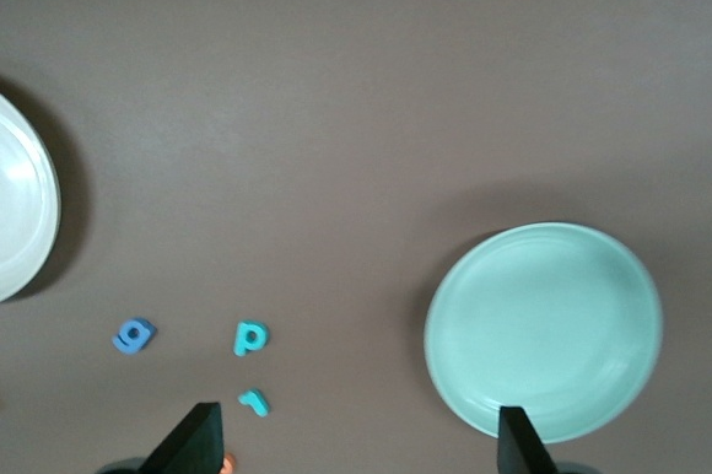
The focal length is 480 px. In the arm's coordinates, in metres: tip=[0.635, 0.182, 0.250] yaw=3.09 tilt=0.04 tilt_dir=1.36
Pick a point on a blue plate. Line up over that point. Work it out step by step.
Blue plate: at (544, 322)
Spot straight below the gripper: (382, 266)
Offset right in the picture ≈ 0.143 m
Offset up in the picture ≈ -0.052 m
Picture right, in the arm's axes = (cos(yaw), sin(yaw)) = (cos(3.09), sin(3.09)) = (-0.999, 0.052)
Picture up, in the arm's axes = (-sin(yaw), cos(yaw)) = (-0.052, -0.999)
Move = offset right · picture right + offset up · picture up = 0.143 · (-0.999, 0.052) + (-0.052) · (-0.052, -0.999) = (-0.140, 0.059) m
Target = tip + move = (0.635, 0.182) + (-0.140, 0.059) = (0.495, 0.241) m
Distance to move = √((-0.140)² + 0.059²) = 0.152 m
Lined up before moving (within 0.02 m)? 0.152 ≥ 0.02, so no
